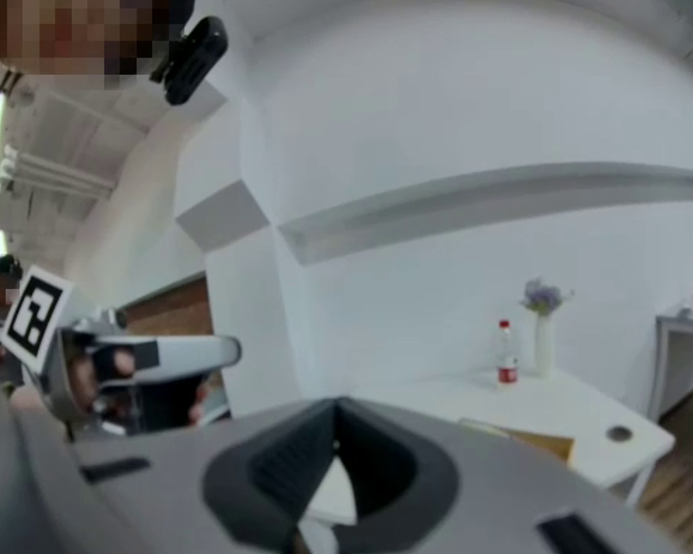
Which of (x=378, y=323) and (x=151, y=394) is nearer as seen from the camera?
(x=151, y=394)

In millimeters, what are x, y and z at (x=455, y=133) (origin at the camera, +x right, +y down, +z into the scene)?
(401, -529, 663)

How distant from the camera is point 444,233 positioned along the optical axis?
79.7 centimetres

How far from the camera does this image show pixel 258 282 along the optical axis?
77.8 centimetres

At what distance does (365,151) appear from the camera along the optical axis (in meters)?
0.743

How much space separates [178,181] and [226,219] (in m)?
0.358

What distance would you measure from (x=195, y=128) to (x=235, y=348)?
3.991ft

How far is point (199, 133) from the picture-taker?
0.776 m

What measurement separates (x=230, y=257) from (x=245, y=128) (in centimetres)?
54.4

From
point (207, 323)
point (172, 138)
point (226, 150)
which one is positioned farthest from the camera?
point (172, 138)

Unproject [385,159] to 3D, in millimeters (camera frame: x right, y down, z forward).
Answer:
(142, -423, 721)

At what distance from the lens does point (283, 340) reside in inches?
28.54

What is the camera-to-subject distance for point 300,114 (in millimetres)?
842

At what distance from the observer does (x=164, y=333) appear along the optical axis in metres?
1.224

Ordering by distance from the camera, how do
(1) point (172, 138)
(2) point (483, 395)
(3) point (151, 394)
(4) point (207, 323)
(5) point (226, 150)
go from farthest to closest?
1. (1) point (172, 138)
2. (4) point (207, 323)
3. (5) point (226, 150)
4. (2) point (483, 395)
5. (3) point (151, 394)

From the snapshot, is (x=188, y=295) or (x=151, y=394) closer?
(x=151, y=394)

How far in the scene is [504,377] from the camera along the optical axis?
20.12 inches

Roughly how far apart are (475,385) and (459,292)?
0.342 metres

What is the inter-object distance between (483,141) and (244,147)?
878 mm

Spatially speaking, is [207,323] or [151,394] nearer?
[151,394]

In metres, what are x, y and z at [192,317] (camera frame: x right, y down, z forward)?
(-0.981, 0.246, 1.137)

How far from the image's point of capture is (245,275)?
79.9cm

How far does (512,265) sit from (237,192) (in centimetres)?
106.2
